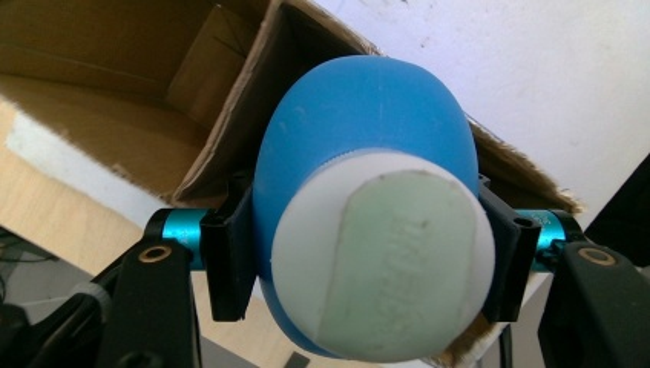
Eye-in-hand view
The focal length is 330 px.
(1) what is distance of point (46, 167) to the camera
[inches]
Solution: About 12.4 inches.
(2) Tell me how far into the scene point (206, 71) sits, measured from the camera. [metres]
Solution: It's about 0.287 metres away.
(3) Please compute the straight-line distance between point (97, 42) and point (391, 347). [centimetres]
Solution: Somewhere around 22.5 centimetres.
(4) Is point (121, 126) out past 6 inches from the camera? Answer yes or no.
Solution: Yes.
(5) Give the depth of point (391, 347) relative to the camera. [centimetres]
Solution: Around 6.3 centimetres.
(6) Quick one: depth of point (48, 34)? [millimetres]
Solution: 162 millimetres from the camera.
